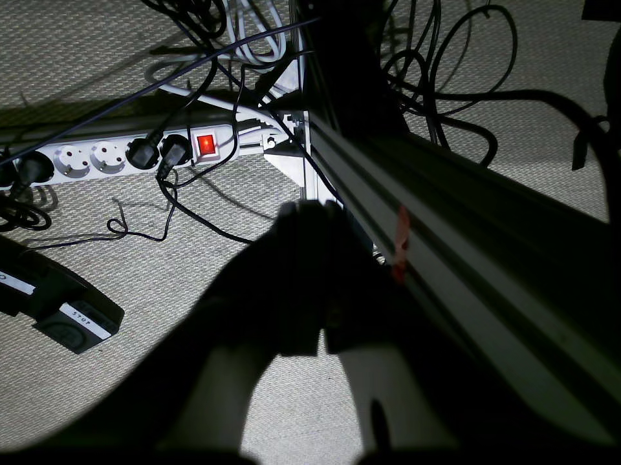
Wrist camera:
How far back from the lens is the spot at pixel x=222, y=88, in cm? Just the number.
51.3
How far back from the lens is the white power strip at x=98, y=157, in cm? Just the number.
48.7
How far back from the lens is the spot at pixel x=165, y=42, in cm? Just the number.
49.7
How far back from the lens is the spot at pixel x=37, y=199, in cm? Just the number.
56.0
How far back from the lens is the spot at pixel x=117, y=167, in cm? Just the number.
49.4
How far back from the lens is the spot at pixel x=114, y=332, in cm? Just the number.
66.0
